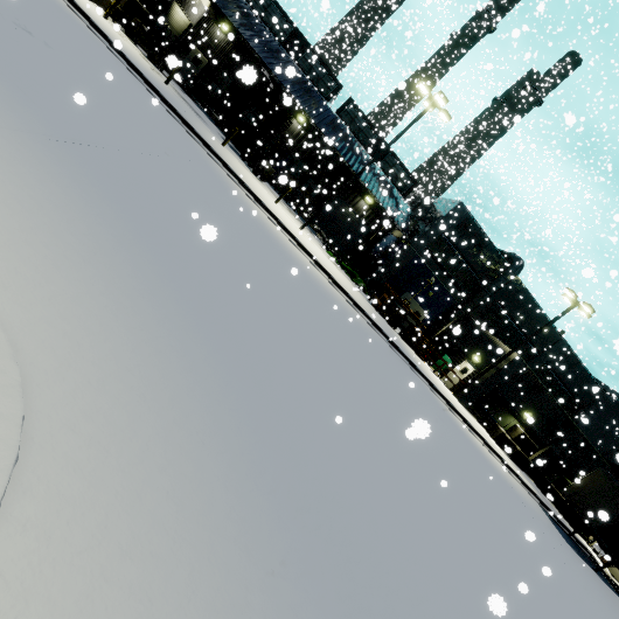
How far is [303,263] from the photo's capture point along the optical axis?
1527 cm

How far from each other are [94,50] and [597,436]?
68511 millimetres

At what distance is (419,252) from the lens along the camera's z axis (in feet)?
100

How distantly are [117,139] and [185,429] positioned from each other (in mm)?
6523

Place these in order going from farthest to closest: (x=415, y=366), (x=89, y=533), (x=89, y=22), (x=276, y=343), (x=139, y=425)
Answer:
(x=415, y=366) → (x=89, y=22) → (x=276, y=343) → (x=139, y=425) → (x=89, y=533)

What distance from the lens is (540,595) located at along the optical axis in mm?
8533

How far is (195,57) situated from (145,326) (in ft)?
119

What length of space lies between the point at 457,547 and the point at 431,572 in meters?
1.79

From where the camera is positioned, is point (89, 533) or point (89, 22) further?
point (89, 22)

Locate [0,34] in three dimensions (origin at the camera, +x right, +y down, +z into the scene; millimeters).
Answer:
(-5183, -4618, 6252)

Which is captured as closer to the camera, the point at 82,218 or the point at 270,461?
the point at 270,461

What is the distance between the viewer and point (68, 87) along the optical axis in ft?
23.5

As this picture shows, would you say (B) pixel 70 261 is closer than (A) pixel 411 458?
Yes

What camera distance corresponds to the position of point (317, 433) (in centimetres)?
514

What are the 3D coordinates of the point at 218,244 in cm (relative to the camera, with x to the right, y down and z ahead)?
(-188, -135, 774)

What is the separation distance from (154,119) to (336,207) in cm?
2611

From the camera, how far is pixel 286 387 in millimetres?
5426

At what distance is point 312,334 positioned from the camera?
864 centimetres

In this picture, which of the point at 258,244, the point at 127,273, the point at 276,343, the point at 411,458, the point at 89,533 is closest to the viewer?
the point at 89,533

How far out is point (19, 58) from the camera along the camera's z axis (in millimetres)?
6140

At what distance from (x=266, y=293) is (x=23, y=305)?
5.39m

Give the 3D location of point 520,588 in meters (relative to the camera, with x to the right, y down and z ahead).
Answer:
(3.78, 4.99, 6.72)

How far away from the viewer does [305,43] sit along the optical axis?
34065 mm
